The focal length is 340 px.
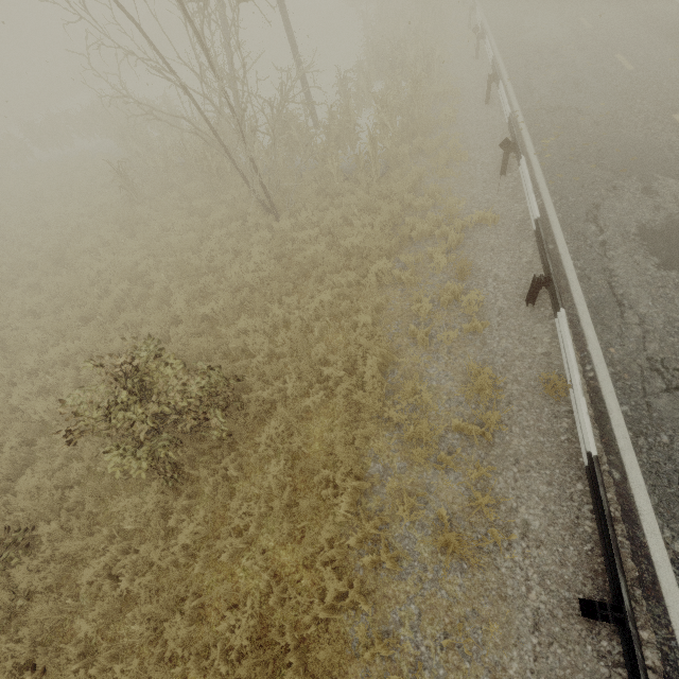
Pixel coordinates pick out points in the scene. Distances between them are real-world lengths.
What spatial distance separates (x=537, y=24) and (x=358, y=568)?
902 inches

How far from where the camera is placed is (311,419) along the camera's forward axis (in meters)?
6.64

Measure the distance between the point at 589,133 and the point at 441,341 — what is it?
8.34 metres

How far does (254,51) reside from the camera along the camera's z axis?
28312 mm

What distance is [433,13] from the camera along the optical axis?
793 inches

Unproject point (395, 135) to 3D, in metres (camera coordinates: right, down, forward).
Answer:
(1.99, -7.30, 12.13)

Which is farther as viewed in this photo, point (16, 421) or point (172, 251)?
point (172, 251)

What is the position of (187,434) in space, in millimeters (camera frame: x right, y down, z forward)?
(-3020, 1884, 6734)

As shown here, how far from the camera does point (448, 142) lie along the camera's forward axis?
415 inches

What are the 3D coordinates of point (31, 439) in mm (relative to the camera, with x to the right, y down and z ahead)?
(-7096, 2308, 7816)

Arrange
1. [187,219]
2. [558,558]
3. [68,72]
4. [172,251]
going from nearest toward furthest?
1. [558,558]
2. [172,251]
3. [187,219]
4. [68,72]

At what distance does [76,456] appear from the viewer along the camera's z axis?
7.25 m

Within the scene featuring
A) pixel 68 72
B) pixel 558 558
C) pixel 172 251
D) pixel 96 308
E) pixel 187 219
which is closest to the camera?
pixel 558 558

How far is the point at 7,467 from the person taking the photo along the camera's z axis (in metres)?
7.23

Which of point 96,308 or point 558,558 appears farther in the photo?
point 96,308

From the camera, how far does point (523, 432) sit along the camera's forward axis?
550 centimetres

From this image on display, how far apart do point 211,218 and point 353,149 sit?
6.05 meters

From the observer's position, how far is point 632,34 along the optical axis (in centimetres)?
1302

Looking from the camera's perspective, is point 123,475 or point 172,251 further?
point 172,251

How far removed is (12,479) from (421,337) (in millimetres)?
9035

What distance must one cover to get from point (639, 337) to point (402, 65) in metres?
15.4

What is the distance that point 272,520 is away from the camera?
17.7ft
